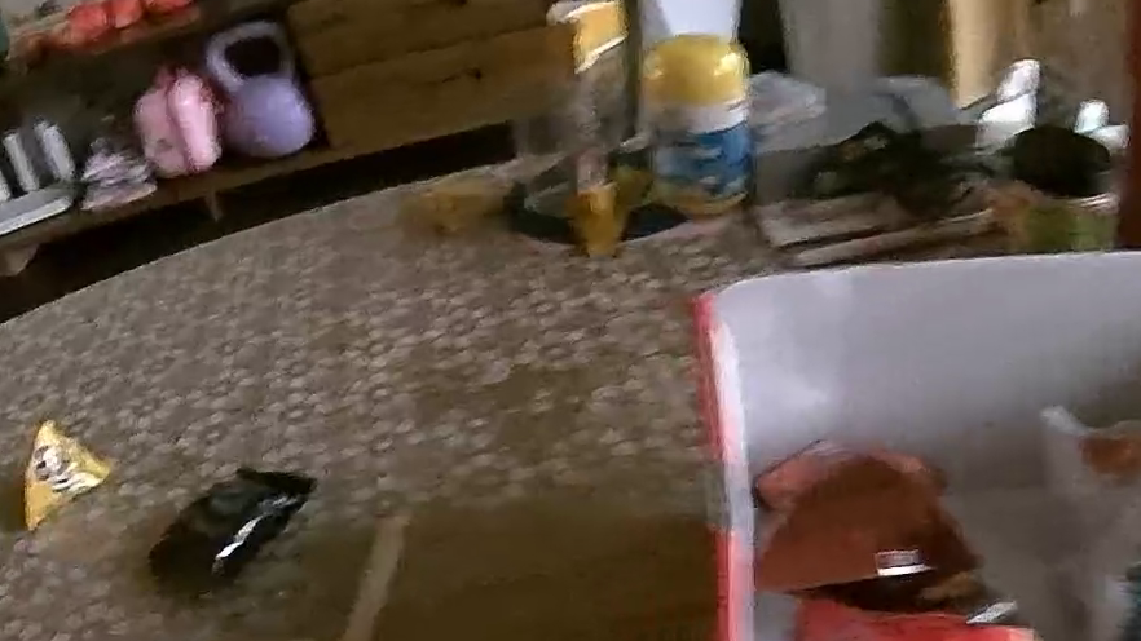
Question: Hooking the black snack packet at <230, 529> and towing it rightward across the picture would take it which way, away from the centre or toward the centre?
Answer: toward the centre

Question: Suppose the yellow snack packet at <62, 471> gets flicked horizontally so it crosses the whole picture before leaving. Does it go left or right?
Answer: right

